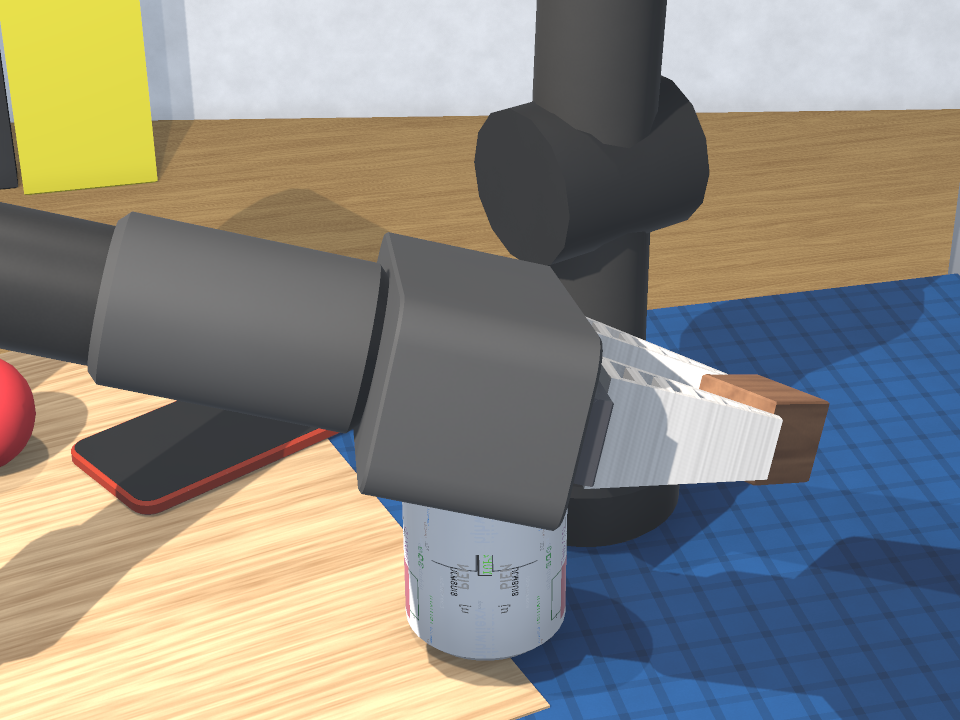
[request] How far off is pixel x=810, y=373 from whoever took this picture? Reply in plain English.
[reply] About 107.0 centimetres from the camera.
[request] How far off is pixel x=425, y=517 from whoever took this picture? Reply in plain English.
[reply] About 81.8 centimetres from the camera.
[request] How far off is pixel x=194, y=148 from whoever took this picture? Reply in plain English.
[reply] About 328.6 centimetres from the camera.
